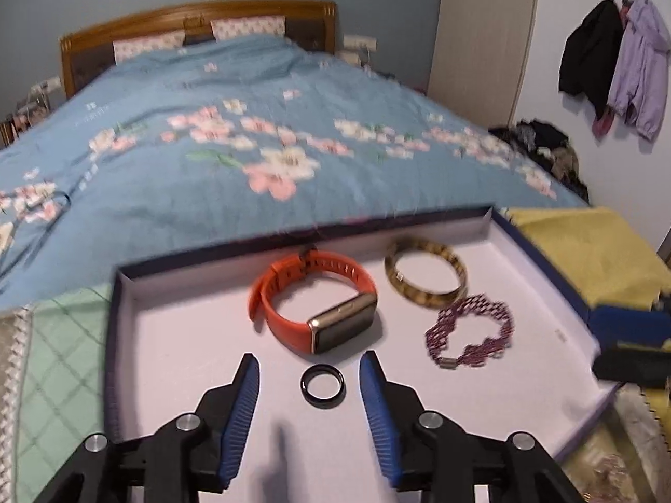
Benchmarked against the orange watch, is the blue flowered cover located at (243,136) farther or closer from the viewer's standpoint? farther
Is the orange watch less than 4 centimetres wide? no
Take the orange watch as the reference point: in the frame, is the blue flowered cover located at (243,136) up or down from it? up
